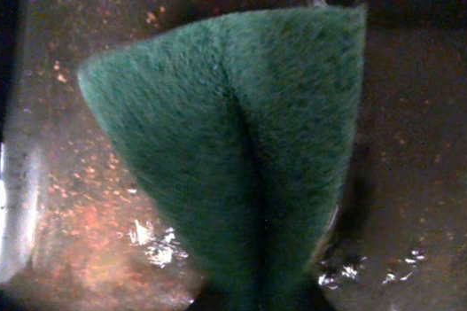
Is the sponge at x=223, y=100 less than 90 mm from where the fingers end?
yep
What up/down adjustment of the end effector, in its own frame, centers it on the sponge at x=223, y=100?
up 53 mm
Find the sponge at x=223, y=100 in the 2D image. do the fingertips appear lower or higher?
lower
